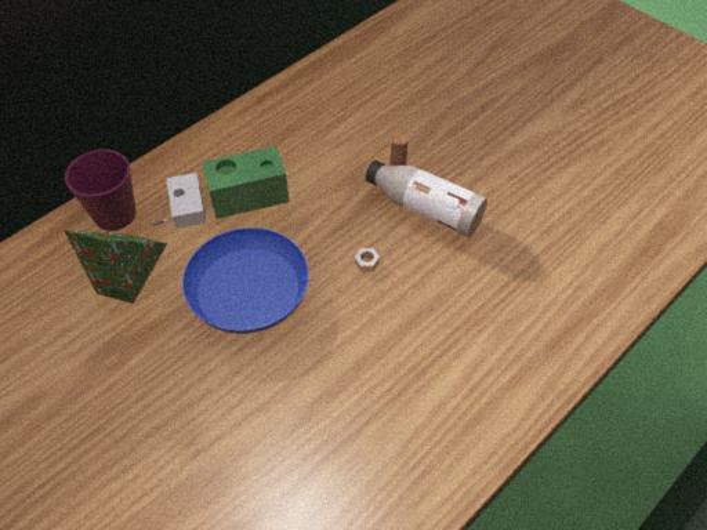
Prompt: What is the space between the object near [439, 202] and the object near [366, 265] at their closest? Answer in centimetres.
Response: 7

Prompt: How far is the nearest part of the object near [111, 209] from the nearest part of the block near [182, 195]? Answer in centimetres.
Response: 4

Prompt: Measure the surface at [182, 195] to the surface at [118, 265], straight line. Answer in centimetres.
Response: 17

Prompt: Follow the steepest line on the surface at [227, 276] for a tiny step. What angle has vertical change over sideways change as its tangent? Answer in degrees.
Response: 0

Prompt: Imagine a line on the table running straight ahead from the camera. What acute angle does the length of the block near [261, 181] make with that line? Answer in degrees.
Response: 73

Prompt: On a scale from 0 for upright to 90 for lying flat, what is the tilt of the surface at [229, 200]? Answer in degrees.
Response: 0

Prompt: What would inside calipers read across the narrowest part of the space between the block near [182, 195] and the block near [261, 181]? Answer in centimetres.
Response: 1

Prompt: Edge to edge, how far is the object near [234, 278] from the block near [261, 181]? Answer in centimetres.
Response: 5

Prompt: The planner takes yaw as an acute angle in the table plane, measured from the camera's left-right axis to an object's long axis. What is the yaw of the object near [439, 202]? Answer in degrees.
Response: 32

